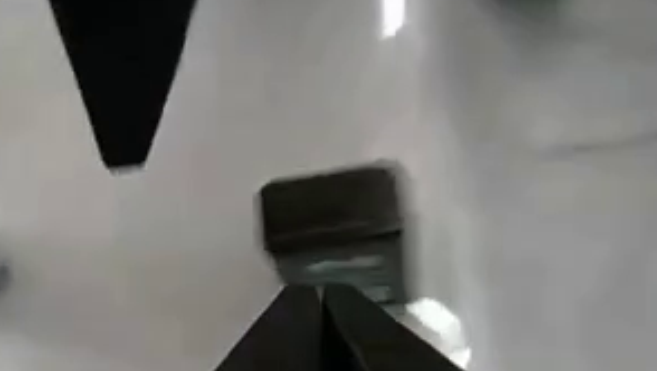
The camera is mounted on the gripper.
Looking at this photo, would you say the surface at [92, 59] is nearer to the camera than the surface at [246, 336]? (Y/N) N.
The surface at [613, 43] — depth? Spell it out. Sixteen inches.
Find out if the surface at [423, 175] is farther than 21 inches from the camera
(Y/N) N.
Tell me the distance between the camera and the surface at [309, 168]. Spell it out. Fifteen inches.
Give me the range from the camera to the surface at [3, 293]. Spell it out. Fifteen inches.
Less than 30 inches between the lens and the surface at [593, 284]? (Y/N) Y.
